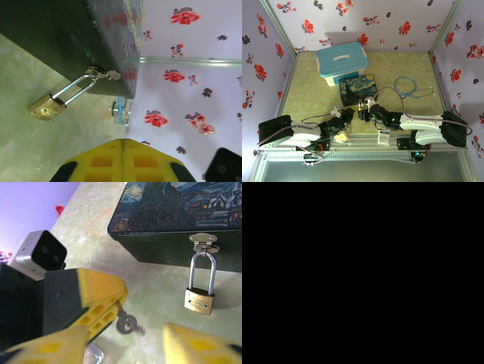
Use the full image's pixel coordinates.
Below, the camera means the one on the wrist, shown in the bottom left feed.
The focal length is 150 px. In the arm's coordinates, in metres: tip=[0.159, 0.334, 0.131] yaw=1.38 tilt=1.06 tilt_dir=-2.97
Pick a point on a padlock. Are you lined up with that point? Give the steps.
Padlock: at (199, 301)
Spot straight below the gripper: (177, 343)
Error right in the image: about 0.038 m
Error up in the image: about 0.039 m
Image right, in the arm's axes = (cos(yaw), sin(yaw)) = (cos(1.38), sin(1.38)) = (0.190, 0.982)
Image up, in the arm's axes = (-sin(yaw), cos(yaw)) = (-0.982, 0.190)
Move = error right * image right + error up * image up = 0.038 * (0.190, 0.982) + 0.039 * (-0.982, 0.190) = (-0.031, 0.045) m
New position = tip + move = (0.159, 0.334) + (-0.031, 0.045) = (0.128, 0.379) m
Distance to move = sqrt((-0.031)^2 + 0.045^2) = 0.055 m
Lined up (within 0.02 m)? 0.055 >= 0.02, so no
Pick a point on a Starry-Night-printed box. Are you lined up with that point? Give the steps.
Starry-Night-printed box: at (170, 204)
Spot straight below the gripper: (177, 343)
Error right in the image: about 0.042 m, ignoring height (the point only appears left of the landing spot because of the viewpoint)
Error up in the image: about 0.128 m
Image right, in the arm's axes = (cos(yaw), sin(yaw)) = (cos(1.38), sin(1.38)) = (0.190, 0.982)
Image up, in the arm's axes = (-sin(yaw), cos(yaw)) = (-0.982, 0.190)
Move = error right * image right + error up * image up = 0.042 * (0.190, 0.982) + 0.128 * (-0.982, 0.190) = (-0.118, 0.066) m
New position = tip + move = (0.159, 0.334) + (-0.118, 0.066) = (0.041, 0.400) m
Distance to move = sqrt((-0.118)^2 + 0.066^2) = 0.135 m
Lined up (within 0.02 m)? 0.135 >= 0.02, so no
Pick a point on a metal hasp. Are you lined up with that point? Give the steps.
Metal hasp: at (203, 239)
Spot straight below the gripper: (177, 343)
Error right in the image: about 0.061 m
Error up in the image: about 0.077 m
Image right, in the arm's axes = (cos(yaw), sin(yaw)) = (cos(1.38), sin(1.38)) = (0.190, 0.982)
Image up, in the arm's axes = (-sin(yaw), cos(yaw)) = (-0.982, 0.190)
Move = error right * image right + error up * image up = 0.061 * (0.190, 0.982) + 0.077 * (-0.982, 0.190) = (-0.064, 0.075) m
New position = tip + move = (0.159, 0.334) + (-0.064, 0.075) = (0.095, 0.409) m
Distance to move = sqrt((-0.064)^2 + 0.075^2) = 0.099 m
Lined up (within 0.02 m)? 0.099 >= 0.02, so no
